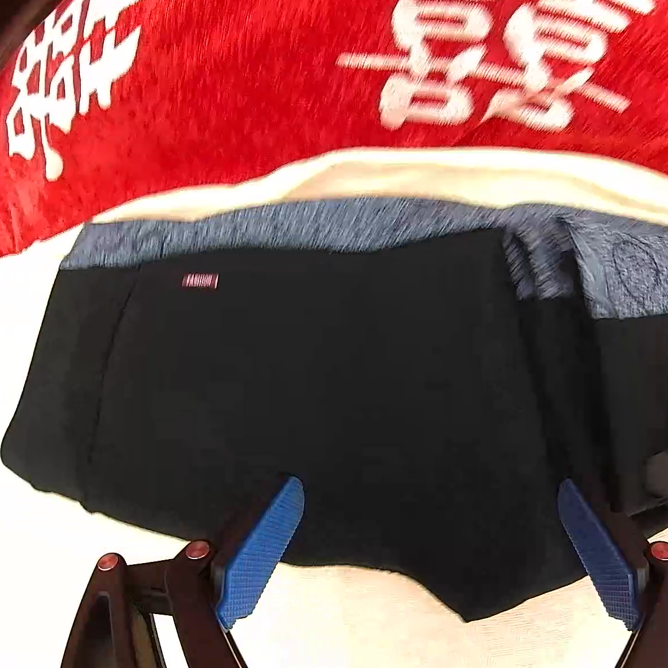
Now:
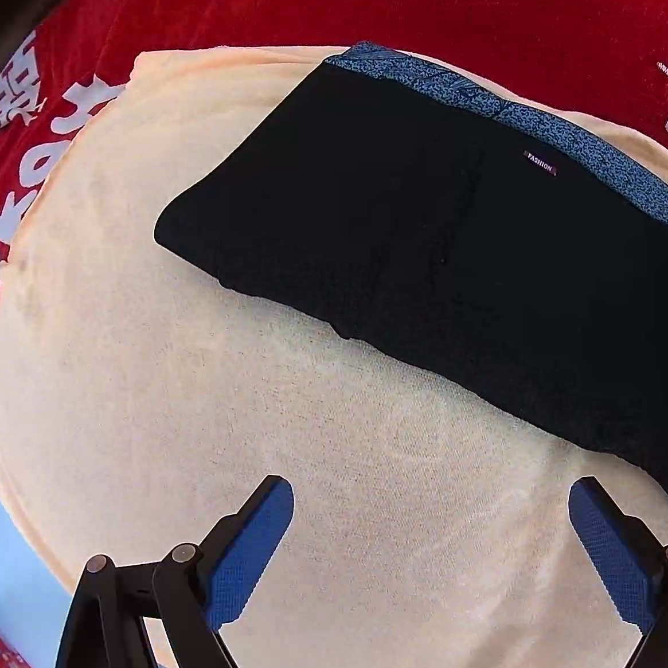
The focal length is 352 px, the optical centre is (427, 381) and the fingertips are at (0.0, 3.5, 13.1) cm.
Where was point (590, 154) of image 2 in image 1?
[257, 232]
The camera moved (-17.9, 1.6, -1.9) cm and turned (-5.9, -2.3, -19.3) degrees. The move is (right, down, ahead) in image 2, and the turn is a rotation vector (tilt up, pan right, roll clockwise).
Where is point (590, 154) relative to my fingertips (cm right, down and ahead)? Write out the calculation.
Same point in image 1: (257, 232)
Lens distortion: too large to triangulate
Depth by eye ≈ 17.8 cm
Right of the camera ≈ 10.7 cm
Down from the camera ≈ -15.0 cm
Offset = (right, down, depth) - fingertips = (10.7, -15.0, 17.8) - (0.0, 3.5, 13.1) = (10.7, -18.5, 4.7) cm
Between the fingers? no
